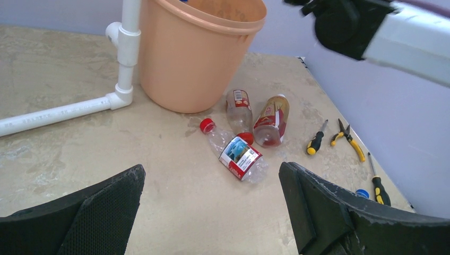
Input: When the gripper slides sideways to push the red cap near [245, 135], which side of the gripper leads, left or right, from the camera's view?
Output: right
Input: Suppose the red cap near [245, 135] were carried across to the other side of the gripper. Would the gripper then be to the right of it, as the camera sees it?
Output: yes
